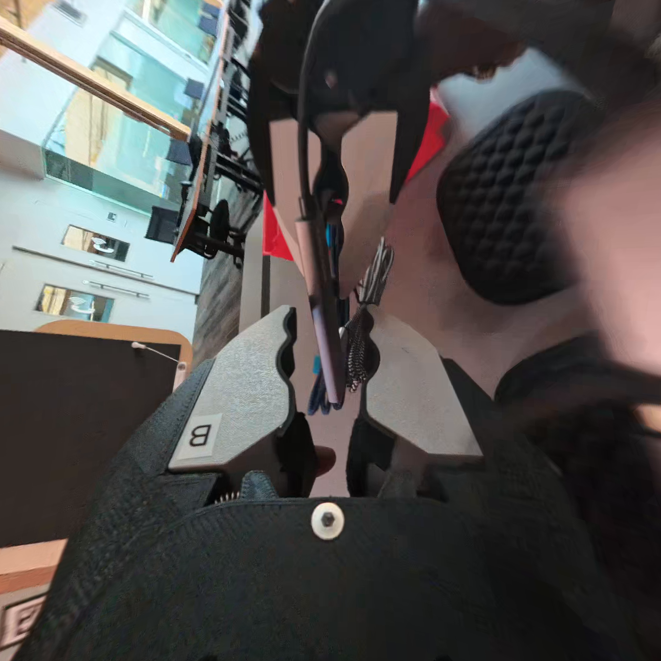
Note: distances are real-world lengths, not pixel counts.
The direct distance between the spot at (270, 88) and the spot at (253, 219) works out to 339.8 cm.
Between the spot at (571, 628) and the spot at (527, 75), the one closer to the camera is the spot at (571, 628).
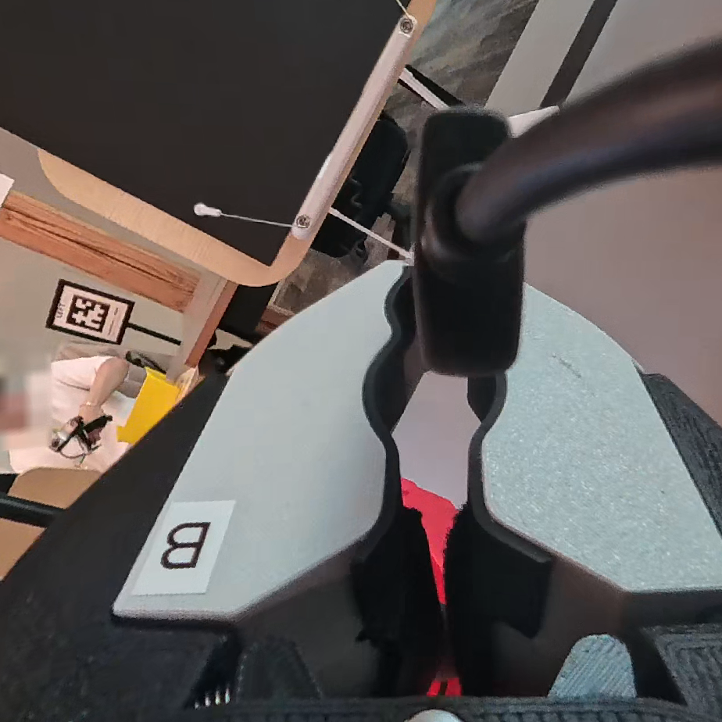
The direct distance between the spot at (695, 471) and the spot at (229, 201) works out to 52.8 cm.
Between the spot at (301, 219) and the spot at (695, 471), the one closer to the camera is the spot at (695, 471).
